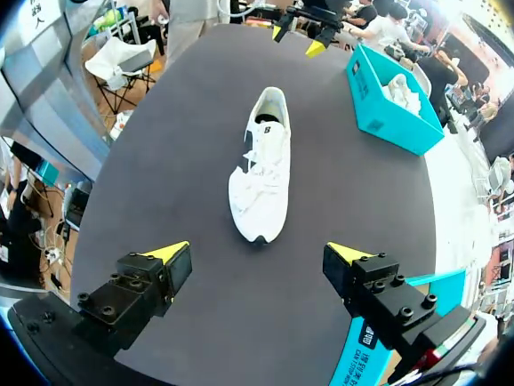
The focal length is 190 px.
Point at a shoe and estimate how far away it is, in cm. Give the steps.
Position in the image: (263, 168)
Edges: (242, 163), (290, 166)
Size in the image = sqrt((290 - 242)**2 + (166 - 163)**2) = 48 px
True size ~ 8.4 cm
Distance from the camera = focal length * true size / size in the image = 190 * 8.4 / 48 = 33.2 cm
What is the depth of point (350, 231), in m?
0.35
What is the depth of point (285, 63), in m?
0.58
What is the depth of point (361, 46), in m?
0.51
